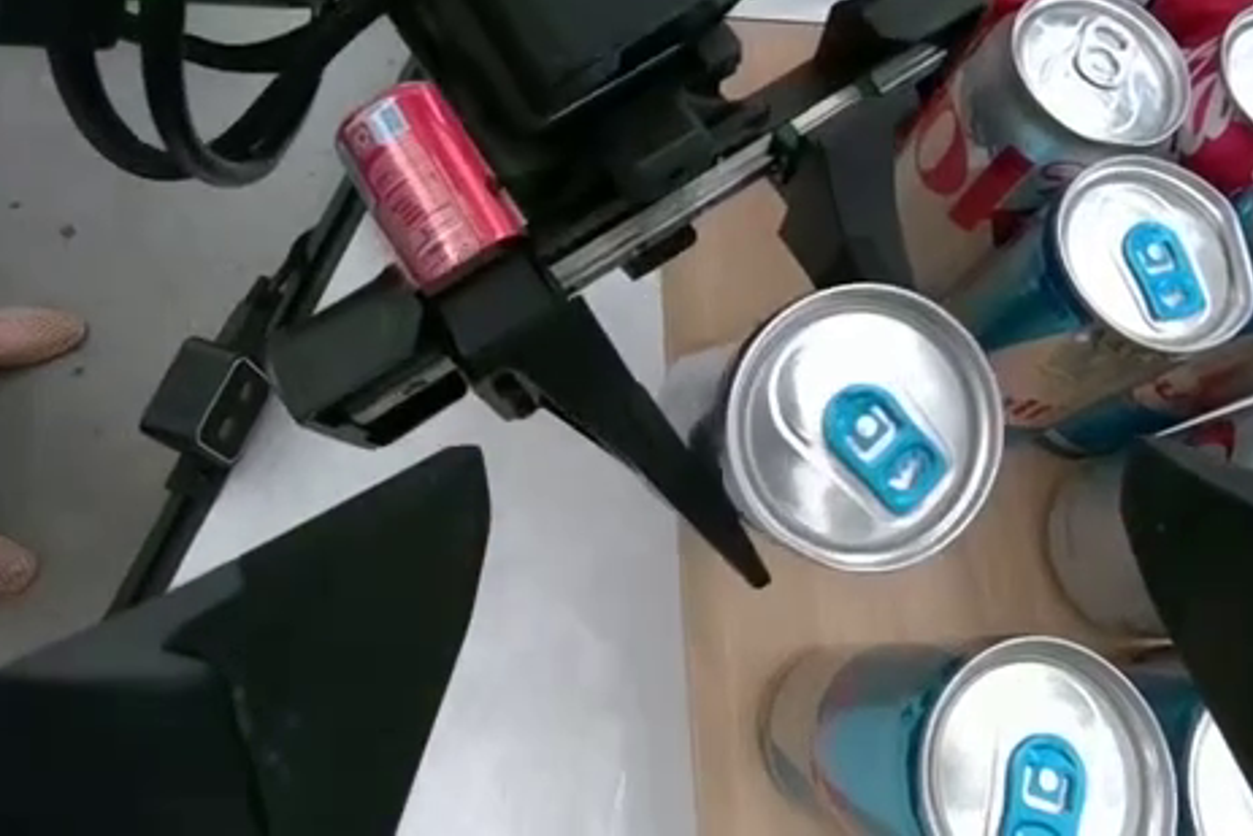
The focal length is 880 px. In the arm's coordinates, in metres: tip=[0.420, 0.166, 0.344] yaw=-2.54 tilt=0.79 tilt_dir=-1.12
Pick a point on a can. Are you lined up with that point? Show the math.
Can: pixel (861, 434)
Spot straight below the gripper: (634, 669)
Error right in the image ≈ 0.022 m
Error up in the image ≈ 0.021 m
Image right, in the arm's axes = (cos(yaw), sin(yaw)) = (cos(-2.54), sin(-2.54)) = (-0.824, -0.566)
Image up, in the arm's axes = (-sin(yaw), cos(yaw)) = (0.566, -0.824)
Move = error right × image right + error up × image up = 0.022 × (-0.824, -0.566) + 0.021 × (0.566, -0.824) = (-0.006, -0.030) m
Target = tip + move = (0.420, 0.166) + (-0.006, -0.030) = (0.414, 0.136) m
Length of the move = √((-0.006)² + (-0.030)²) = 0.031 m
Lined up (within 0.02 m)? 0.031 ≥ 0.02, so no
